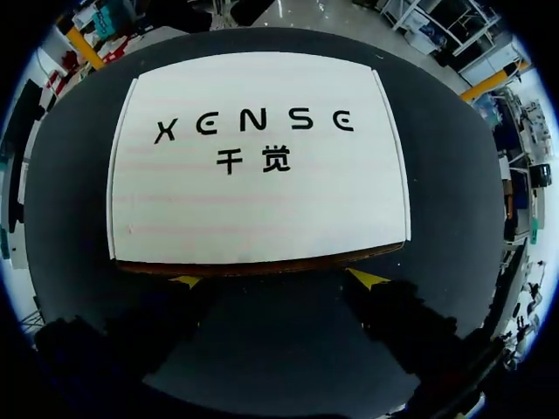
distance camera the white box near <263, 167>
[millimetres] 88 mm
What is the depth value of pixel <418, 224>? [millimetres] 145 mm
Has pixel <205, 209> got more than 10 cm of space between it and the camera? no
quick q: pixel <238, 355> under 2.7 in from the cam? no
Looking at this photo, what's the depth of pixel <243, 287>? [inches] 4.9 in
